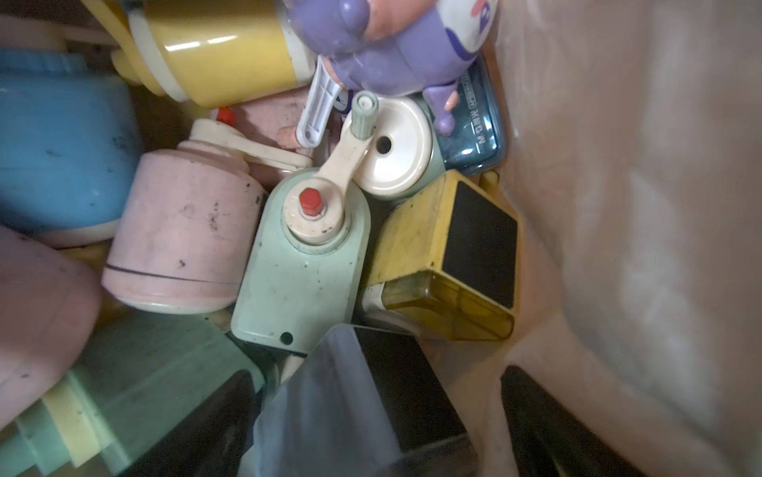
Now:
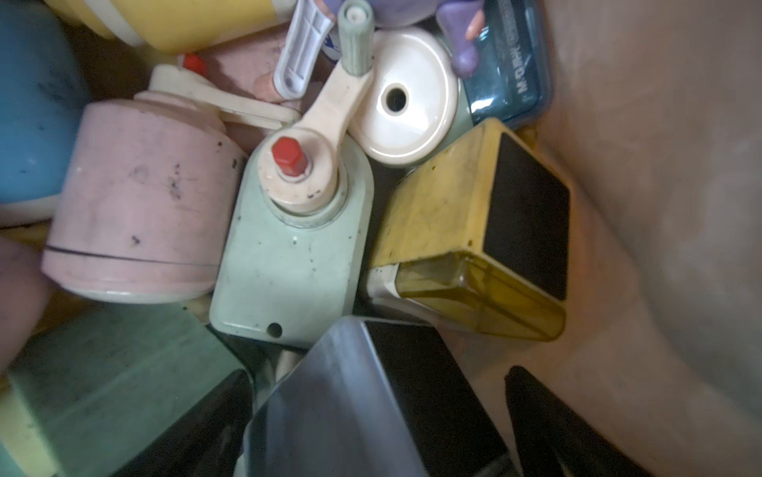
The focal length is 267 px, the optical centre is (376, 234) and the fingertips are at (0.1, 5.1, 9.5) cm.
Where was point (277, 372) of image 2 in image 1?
[283, 374]
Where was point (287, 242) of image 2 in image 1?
[299, 265]
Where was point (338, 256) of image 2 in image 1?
[340, 278]
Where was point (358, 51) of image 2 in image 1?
[365, 125]
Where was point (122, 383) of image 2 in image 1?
[160, 377]
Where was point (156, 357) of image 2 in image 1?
[186, 358]
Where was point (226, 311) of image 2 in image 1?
[246, 322]
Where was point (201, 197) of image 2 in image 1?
[232, 228]
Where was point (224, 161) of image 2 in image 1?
[250, 198]
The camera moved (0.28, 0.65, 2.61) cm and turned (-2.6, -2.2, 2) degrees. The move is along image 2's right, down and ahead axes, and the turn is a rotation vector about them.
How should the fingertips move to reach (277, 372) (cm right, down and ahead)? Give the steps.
In image 1: (283, 374)
Lens distortion: small
Corrected for the turn = (283, 374) rotated by (2.6, 2.2, -2) degrees = (301, 360)
Parallax in x = 301 - 277 = 24 px
Pixels from centre = 301 - 376 = -75 px
Depth = (focal length * move right - pixels from centre * move ahead) / parallax = (267 * 0.28 - (-75) * 2.61) / 24 = (74.76 - (-195.75)) / 24 = 270.51 / 24 = 11.3 cm
Right of the camera ~ -4.2 cm
Down from the camera ~ 5.5 cm
Offset = (right, down, depth) - fingertips = (-4.2, 5.5, 11.3) - (0.1, 5.1, 9.5) = (-4.3, 0.4, 1.8) cm
Between the fingers? maybe
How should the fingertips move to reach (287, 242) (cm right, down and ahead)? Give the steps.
In image 1: (299, 265)
Lens distortion: small
Corrected for the turn = (299, 265) rotated by (2.6, 2.2, -2) degrees = (311, 255)
Parallax in x = 311 - 287 = 24 px
Pixels from centre = 311 - 376 = -65 px
Depth = (focal length * move right - pixels from centre * move ahead) / parallax = (267 * 0.28 - (-65) * 2.61) / 24 = (74.76 - (-169.65)) / 24 = 244.41 / 24 = 10.2 cm
Right of the camera = (x - centre x) * depth / focal length = (287 - 376) * 10.2 / 267 = -3.4 cm
Down from the camera = (y - centre y) * depth / focal length = (242 - 234) * 10.2 / 267 = 0.3 cm
Offset = (right, down, depth) - fingertips = (-3.4, 0.3, 10.2) - (0.1, 5.1, 9.5) = (-3.5, -4.8, 0.7) cm
Between the fingers? no
